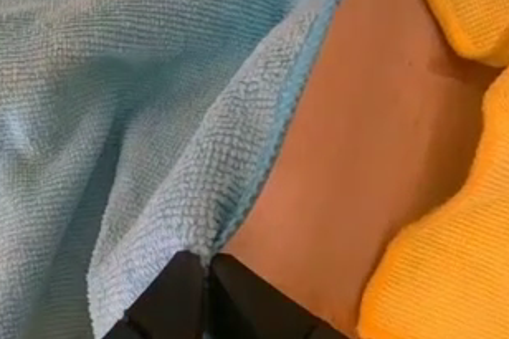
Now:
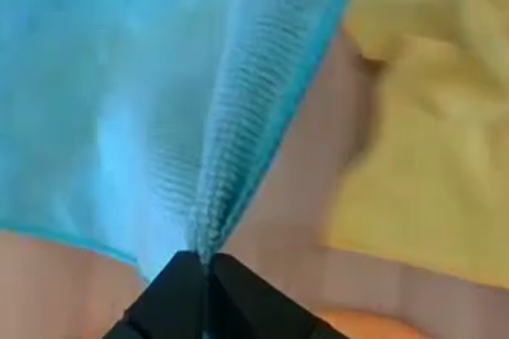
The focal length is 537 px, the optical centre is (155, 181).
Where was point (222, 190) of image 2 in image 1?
moved
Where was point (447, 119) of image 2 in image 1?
out of view
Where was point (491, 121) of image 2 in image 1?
out of view
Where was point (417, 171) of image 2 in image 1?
out of view
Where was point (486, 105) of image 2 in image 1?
out of view
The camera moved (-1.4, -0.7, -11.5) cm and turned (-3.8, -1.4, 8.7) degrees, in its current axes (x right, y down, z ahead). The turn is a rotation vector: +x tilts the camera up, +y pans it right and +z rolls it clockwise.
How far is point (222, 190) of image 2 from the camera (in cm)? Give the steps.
Match in image 1: it moved, so can't triangulate
Estimated depth ≈ 11.3 cm
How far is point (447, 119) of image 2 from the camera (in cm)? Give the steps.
Match in image 1: out of view, so can't triangulate
Estimated depth ≈ 30.0 cm
